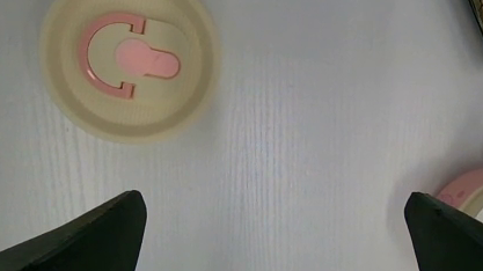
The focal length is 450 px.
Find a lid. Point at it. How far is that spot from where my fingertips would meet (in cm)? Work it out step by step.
Where the fingertips would meet: at (278, 204), depth ≈ 14.9 cm
Lid: at (129, 42), depth ≈ 29.3 cm
Forward = object depth - fingertip depth = 29.3 - 14.9 = 14.4 cm
Right of the fingertips ≈ -9.9 cm
Down from the fingertips ≈ -8.7 cm
Straight-line distance = √(forward² + right² + down²) = √(14.4² + (-9.9)² + (-8.7)²) = 19.5 cm
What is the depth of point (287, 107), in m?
0.34
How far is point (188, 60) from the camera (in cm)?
30.5
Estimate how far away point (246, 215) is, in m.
0.35
